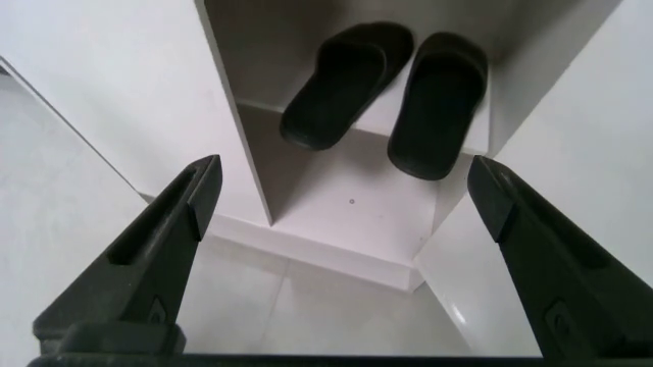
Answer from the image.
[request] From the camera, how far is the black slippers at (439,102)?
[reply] 38.3 cm
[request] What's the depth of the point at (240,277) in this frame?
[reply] 68.7 cm
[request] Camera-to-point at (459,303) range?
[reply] 44.5 cm
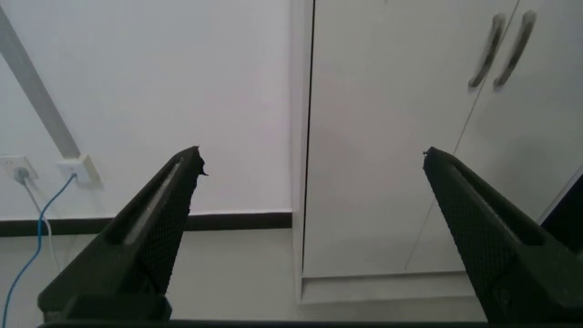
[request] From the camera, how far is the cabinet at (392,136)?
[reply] 51.5 cm
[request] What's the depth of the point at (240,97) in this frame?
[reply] 77.3 cm
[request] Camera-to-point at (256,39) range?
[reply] 69.3 cm
